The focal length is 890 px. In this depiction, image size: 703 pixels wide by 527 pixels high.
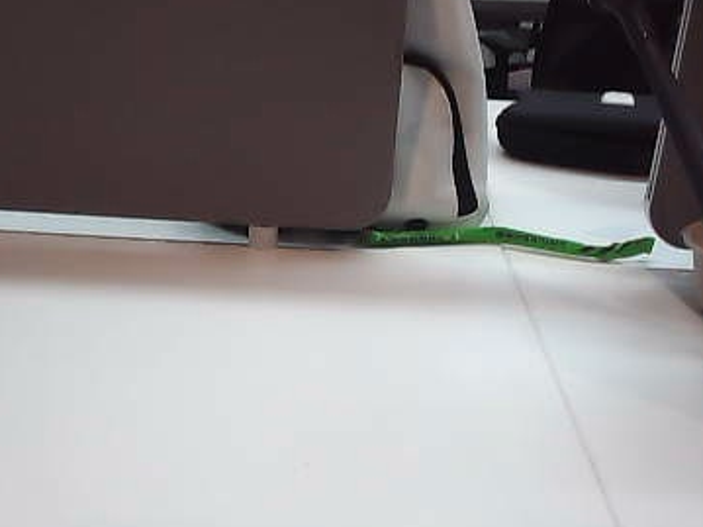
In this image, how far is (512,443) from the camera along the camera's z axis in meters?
0.468

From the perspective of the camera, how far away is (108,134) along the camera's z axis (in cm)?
68.3

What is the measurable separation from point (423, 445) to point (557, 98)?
2.581ft

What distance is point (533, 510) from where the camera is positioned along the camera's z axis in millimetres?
414

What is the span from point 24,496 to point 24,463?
0.094 feet

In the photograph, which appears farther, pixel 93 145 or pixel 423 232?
pixel 423 232

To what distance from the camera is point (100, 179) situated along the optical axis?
27.41 inches

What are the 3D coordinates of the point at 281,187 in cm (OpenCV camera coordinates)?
(-5.5, -6.0, 69.8)

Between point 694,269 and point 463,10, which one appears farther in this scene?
point 463,10

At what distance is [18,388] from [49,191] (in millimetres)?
251

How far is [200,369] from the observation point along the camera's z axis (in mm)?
523

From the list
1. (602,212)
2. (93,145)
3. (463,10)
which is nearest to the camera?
(93,145)

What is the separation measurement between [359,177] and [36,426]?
1.089 feet

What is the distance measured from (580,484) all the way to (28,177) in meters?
0.482

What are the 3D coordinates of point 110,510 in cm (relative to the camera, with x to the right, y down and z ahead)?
(-10.9, 11.1, 39.2)

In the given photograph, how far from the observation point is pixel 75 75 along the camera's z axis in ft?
2.188

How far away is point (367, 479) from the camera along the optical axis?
0.429 metres

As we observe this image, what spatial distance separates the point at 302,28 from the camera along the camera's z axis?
654 mm

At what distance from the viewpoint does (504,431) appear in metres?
0.480

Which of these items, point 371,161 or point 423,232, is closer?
point 371,161

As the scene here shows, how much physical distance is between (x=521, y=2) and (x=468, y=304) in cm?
310.9

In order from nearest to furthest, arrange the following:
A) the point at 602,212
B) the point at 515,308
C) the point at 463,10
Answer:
the point at 515,308 < the point at 463,10 < the point at 602,212

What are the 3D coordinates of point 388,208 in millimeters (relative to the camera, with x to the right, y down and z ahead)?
(31, -46, 757)
